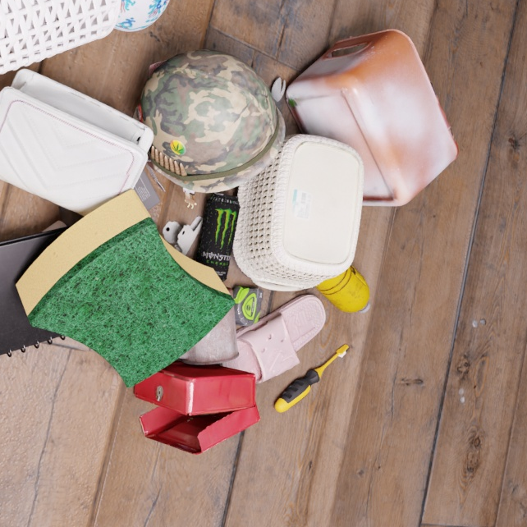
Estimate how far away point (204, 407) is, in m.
1.04
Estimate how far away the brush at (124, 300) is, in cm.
99.6
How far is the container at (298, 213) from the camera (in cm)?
117.3
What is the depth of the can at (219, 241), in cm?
116.5
